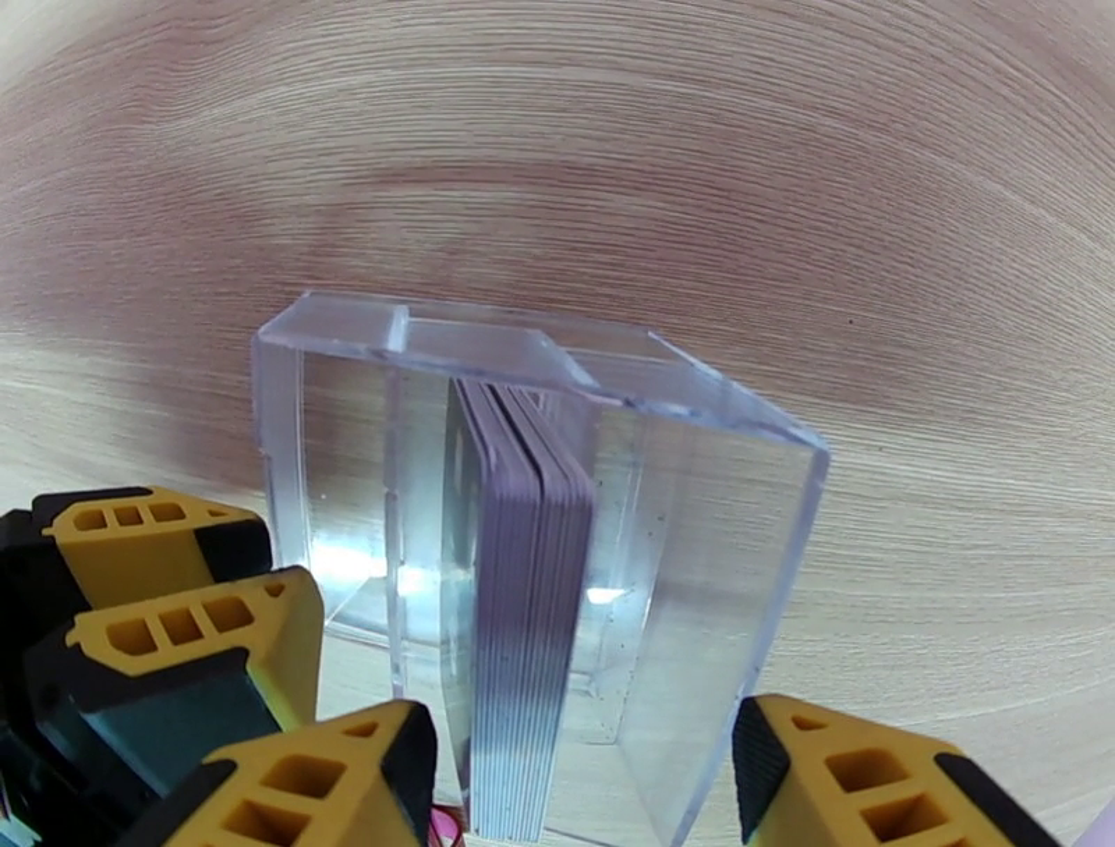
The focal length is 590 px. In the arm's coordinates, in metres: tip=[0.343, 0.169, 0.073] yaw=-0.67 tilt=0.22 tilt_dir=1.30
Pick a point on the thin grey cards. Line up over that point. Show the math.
Thin grey cards: pixel (523, 598)
Where the gripper would land: (609, 557)
Offset right in the image ~ -0.010 m
Offset up in the image ~ 0.028 m (measured in the arm's xy plane; from this camera angle, the point appears below the landing spot)
Image right, in the arm's axes = (cos(yaw), sin(yaw)) = (cos(-0.67), sin(-0.67)) = (0.784, -0.621)
Image up, in the arm's axes = (-sin(yaw), cos(yaw)) = (0.621, 0.784)
Move = offset right * image right + offset up * image up = -0.010 * (0.784, -0.621) + 0.028 * (0.621, 0.784) = (0.010, 0.028) m
Target = tip + move = (0.343, 0.169) + (0.010, 0.028) = (0.353, 0.197) m
Length of the move = sqrt(0.010**2 + 0.028**2) = 0.030 m
Lined up before moving (within 0.02 m)? 0.030 >= 0.02, so no
